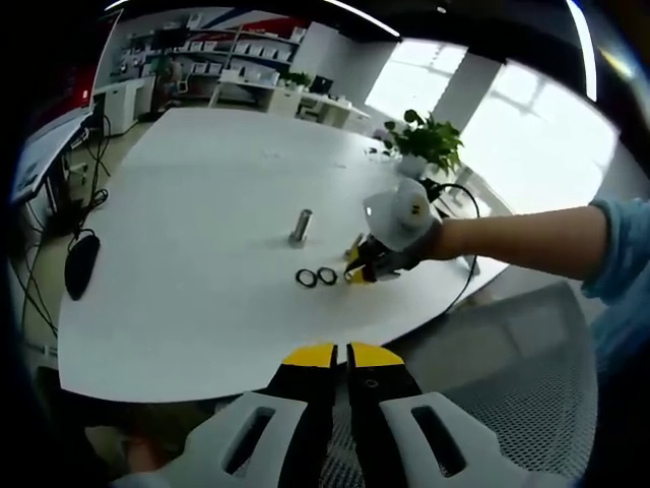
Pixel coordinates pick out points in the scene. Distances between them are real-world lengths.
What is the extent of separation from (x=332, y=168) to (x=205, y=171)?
1.321 feet

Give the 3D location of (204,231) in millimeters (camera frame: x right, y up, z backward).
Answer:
(-223, 27, -307)

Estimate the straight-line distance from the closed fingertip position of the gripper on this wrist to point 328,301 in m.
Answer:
0.195

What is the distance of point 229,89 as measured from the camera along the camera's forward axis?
3.583 metres

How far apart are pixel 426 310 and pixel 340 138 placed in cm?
96.0

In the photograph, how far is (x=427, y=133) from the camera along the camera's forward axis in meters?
0.845

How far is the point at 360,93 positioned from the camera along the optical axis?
3703 millimetres

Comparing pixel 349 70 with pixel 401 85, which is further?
pixel 349 70

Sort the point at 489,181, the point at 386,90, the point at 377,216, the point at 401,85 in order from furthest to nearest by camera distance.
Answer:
the point at 386,90, the point at 401,85, the point at 489,181, the point at 377,216

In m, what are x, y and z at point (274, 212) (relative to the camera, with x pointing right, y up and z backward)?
(-0.127, 0.069, -0.410)

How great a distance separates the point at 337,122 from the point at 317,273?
340.2 centimetres

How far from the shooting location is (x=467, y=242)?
0.235 m

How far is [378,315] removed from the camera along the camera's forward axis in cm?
33.3

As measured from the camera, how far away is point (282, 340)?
0.247m

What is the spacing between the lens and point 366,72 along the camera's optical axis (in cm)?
346.6

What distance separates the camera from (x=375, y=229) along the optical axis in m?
0.232

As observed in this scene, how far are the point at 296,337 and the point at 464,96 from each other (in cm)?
317.4

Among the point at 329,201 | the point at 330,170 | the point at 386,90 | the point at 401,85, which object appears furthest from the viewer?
the point at 386,90

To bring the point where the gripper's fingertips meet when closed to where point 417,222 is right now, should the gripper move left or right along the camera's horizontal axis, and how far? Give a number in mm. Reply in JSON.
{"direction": "right", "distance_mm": 78}

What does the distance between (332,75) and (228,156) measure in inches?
211.11

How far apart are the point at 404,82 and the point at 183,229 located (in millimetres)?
4057

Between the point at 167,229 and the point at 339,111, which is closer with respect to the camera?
the point at 167,229

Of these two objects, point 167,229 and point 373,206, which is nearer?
point 373,206

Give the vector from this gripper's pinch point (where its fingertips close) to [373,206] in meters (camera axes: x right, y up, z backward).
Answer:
(0.041, 0.095, -0.108)

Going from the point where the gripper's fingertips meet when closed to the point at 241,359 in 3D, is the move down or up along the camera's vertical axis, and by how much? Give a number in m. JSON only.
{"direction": "down", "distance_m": 0.079}

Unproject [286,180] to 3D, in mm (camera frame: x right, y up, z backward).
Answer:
(-131, 170, -515)

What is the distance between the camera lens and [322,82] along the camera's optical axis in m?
2.890
